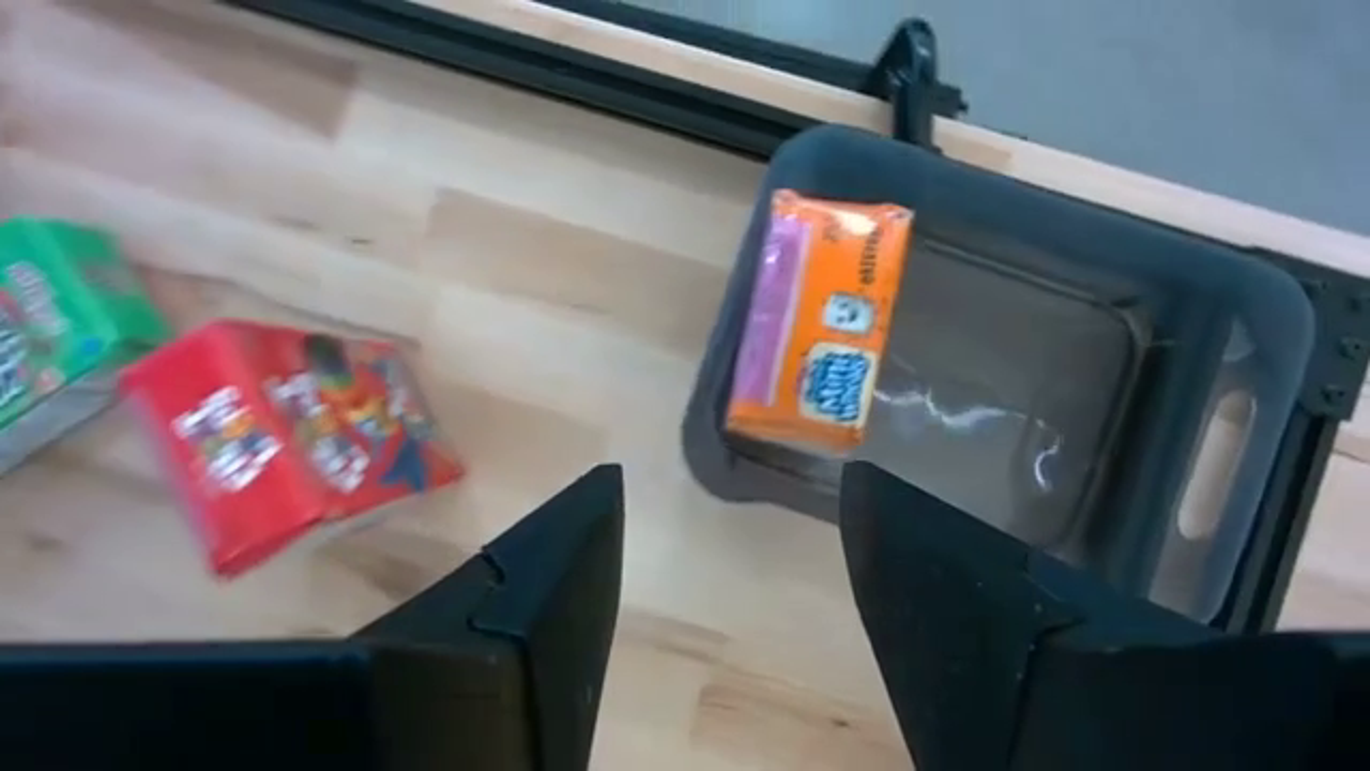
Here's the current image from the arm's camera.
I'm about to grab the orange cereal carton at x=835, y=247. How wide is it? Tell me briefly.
3.9 centimeters or so.
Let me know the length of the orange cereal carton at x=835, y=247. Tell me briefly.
Around 6.9 centimeters, longest side.
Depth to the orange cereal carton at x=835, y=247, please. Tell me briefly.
Its depth is about 19.6 centimeters.
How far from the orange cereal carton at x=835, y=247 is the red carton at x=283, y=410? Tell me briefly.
About 17.7 centimeters.
